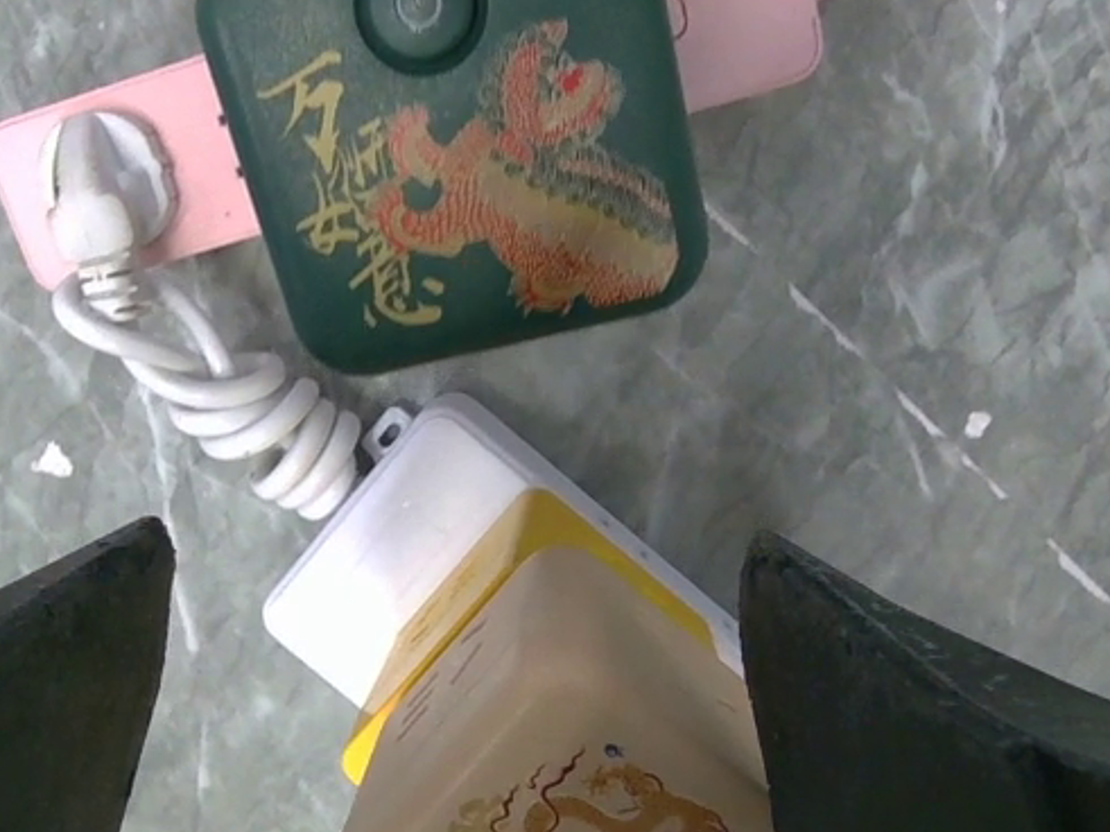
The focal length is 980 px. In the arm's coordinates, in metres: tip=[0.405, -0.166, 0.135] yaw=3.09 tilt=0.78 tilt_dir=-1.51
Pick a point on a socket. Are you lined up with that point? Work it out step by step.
Socket: pixel (410, 536)
Where the gripper would land, going straight down: (505, 468)
Gap right in the image ≈ -0.021 m
Gap up in the image ≈ -0.016 m
Image right, in the arm's axes = (cos(yaw), sin(yaw)) = (cos(3.09), sin(3.09)) = (-0.999, 0.052)
Image up, in the arm's axes = (-sin(yaw), cos(yaw)) = (-0.052, -0.999)
Move = gap right * image right + gap up * image up = -0.021 * (-0.999, 0.052) + (-0.016) * (-0.052, -0.999) = (0.022, 0.015) m
Goal = tip + move = (0.405, -0.166) + (0.022, 0.015) = (0.427, -0.151) m
Distance to move = sqrt(0.022^2 + 0.015^2) = 0.027 m
Lined up (within 0.02 m)? 0.027 >= 0.02, so no
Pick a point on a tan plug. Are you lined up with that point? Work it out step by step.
Tan plug: pixel (579, 783)
Where the gripper would land, going straight down: (505, 468)
Gap right in the image ≈ 0.020 m
Gap up in the image ≈ -0.026 m
Image right, in the arm's axes = (cos(yaw), sin(yaw)) = (cos(3.09), sin(3.09)) = (-0.999, 0.052)
Image up, in the arm's axes = (-sin(yaw), cos(yaw)) = (-0.052, -0.999)
Move = gap right * image right + gap up * image up = 0.020 * (-0.999, 0.052) + (-0.026) * (-0.052, -0.999) = (-0.019, 0.027) m
Goal = tip + move = (0.405, -0.166) + (-0.019, 0.027) = (0.386, -0.139) m
Distance to move = sqrt((-0.019)^2 + 0.027^2) = 0.033 m
Lined up (within 0.02 m)? 0.033 >= 0.02, so no
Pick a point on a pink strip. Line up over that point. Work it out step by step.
Pink strip: pixel (211, 193)
Where the gripper would land, going straight down: (505, 468)
Gap right in the image ≈ -0.073 m
Gap up in the image ≈ 0.064 m
Image right, in the arm's axes = (cos(yaw), sin(yaw)) = (cos(3.09), sin(3.09)) = (-0.999, 0.052)
Image up, in the arm's axes = (-sin(yaw), cos(yaw)) = (-0.052, -0.999)
Move = gap right * image right + gap up * image up = -0.073 * (-0.999, 0.052) + 0.064 * (-0.052, -0.999) = (0.070, -0.068) m
Goal = tip + move = (0.405, -0.166) + (0.070, -0.068) = (0.475, -0.234) m
Distance to move = sqrt(0.070^2 + (-0.068)^2) = 0.098 m
Lined up already (within 0.02 m)? 0.098 >= 0.02, so no
